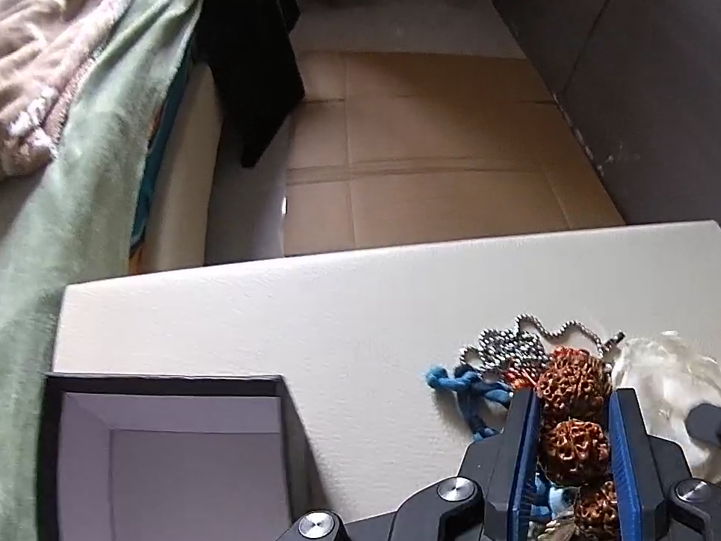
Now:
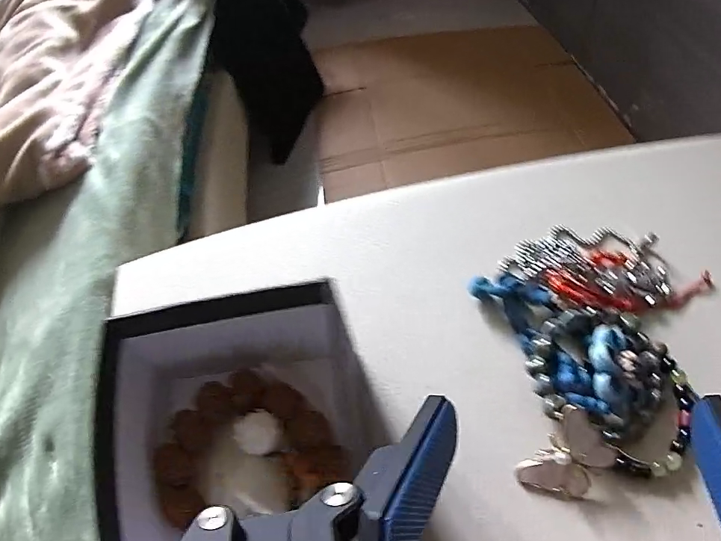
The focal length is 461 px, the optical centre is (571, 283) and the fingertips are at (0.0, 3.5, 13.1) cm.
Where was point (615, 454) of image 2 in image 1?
out of view
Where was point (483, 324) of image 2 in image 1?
[437, 416]
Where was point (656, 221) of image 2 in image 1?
[625, 314]
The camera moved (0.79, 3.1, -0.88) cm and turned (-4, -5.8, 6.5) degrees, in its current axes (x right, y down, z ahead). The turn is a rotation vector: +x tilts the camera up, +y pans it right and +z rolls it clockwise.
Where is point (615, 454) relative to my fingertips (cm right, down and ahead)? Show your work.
Match in image 1: out of view, so can't triangulate
Depth ≈ 17.5 cm
Right of the camera ≈ 1.8 cm
Down from the camera ≈ 6.9 cm
Offset = (right, down, depth) − fingertips = (1.8, 6.9, 17.5) − (0.0, 3.5, 13.1) = (1.8, 3.4, 4.4) cm
Is that point where the fingertips would close? no
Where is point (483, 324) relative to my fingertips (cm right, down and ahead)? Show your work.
Match in image 1: (437, 416)
Lens distortion: too large to triangulate
Depth ≈ 21.0 cm
Right of the camera = (x − centre x) × depth / focal length = (483 − 571) × 21.0 / 461 = -4.0 cm
Down from the camera = (y − centre y) × depth / focal length = (324 − 283) × 21.0 / 461 = 1.9 cm
Offset = (right, down, depth) − fingertips = (-4.0, 1.9, 21.0) − (0.0, 3.5, 13.1) = (-4.0, -1.6, 7.9) cm
Is that point where the fingertips would close? no
